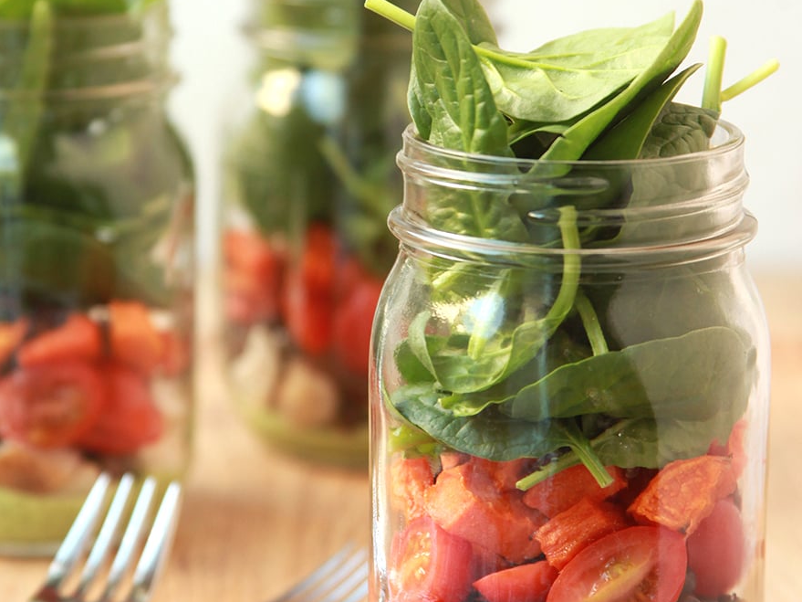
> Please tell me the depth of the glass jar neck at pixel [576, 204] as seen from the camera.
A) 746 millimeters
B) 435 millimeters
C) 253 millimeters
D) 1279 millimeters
B)
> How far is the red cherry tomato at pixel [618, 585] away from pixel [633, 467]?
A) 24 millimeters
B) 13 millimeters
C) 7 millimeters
A)
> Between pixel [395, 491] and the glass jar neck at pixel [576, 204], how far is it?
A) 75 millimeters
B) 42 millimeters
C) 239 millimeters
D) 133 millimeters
A)
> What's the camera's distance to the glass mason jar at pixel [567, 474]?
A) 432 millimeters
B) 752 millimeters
A)
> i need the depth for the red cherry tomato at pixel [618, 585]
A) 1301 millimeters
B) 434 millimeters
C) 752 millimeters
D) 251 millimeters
B)
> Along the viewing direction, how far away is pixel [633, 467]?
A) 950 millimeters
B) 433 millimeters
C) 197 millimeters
B)
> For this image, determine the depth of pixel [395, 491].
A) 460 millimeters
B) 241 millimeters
A)
